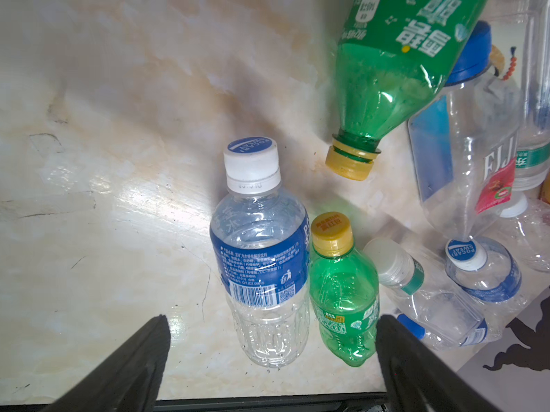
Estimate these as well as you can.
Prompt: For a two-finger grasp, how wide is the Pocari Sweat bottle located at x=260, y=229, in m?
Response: 0.057 m.

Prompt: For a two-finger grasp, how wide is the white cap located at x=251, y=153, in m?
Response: 0.029 m.

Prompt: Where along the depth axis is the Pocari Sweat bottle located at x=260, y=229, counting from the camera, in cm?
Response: 12.9 cm.

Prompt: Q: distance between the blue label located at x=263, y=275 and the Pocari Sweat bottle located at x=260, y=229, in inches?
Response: 1.0 in.

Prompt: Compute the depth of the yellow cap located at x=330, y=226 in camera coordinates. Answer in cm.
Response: 17.2 cm.

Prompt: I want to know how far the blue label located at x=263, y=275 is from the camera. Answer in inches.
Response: 5.2 in.

